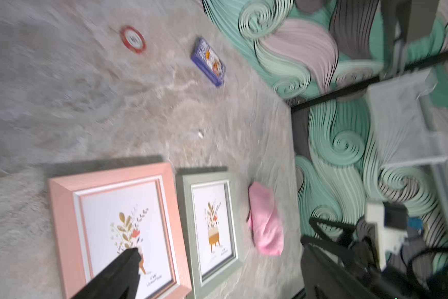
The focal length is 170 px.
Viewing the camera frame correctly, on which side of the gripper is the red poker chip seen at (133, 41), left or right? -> left
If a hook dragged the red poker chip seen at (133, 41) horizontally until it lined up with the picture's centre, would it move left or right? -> right
